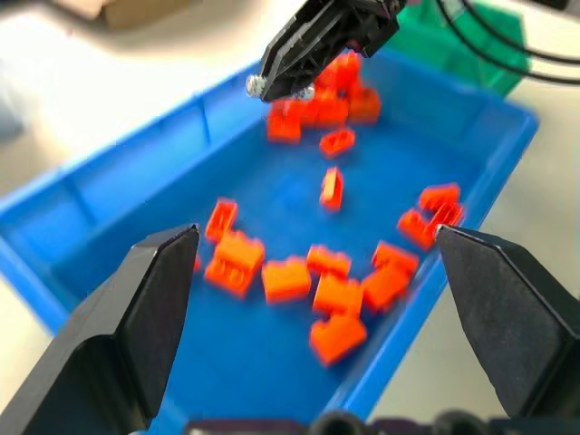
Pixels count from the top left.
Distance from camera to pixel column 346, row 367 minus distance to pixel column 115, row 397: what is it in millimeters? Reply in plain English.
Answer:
Approximately 145 mm.
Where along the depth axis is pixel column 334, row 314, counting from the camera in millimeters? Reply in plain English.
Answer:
218 mm from the camera.
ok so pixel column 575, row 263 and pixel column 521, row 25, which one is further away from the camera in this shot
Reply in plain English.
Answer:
Pixel column 521, row 25, it's more distant.
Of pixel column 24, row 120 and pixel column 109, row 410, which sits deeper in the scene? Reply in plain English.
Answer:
It would be pixel column 24, row 120.
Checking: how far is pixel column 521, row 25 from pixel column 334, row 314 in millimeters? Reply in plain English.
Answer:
About 358 mm apart.
